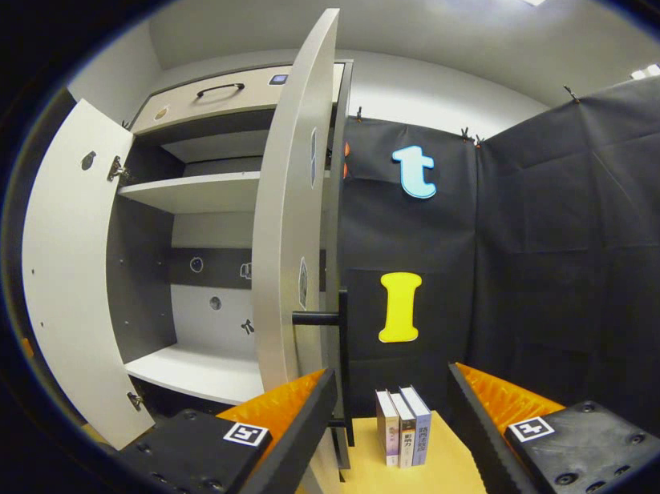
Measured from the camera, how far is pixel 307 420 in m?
0.091

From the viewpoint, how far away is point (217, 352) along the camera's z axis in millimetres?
617

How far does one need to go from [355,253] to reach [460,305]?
1.487 ft

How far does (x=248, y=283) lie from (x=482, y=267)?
822mm

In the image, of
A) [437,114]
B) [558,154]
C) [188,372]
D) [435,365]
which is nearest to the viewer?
[188,372]

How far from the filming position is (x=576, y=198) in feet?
1.662

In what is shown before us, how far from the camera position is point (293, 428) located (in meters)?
0.080

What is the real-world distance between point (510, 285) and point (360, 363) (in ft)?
2.079

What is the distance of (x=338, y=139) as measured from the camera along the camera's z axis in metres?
0.362

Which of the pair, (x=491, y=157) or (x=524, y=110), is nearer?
(x=491, y=157)

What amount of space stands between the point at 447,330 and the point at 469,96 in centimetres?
141.7

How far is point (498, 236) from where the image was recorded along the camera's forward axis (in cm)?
81.7

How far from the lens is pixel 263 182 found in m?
0.128

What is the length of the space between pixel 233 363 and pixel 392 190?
82.9cm

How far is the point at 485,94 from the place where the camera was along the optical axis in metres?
1.085

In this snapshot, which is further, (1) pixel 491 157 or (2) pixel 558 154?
(1) pixel 491 157

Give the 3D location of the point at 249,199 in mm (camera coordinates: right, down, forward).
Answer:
(-188, -120, 557)

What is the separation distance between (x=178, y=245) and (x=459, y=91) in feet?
5.181

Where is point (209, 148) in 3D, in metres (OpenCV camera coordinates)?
(-0.346, -0.301, 0.605)

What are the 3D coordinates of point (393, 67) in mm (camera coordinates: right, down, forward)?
(290, -1200, 1120)

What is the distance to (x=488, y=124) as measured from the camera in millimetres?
1017

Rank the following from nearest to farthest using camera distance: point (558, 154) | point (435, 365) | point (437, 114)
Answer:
point (558, 154) < point (435, 365) < point (437, 114)

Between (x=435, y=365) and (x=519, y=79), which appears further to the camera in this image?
(x=519, y=79)
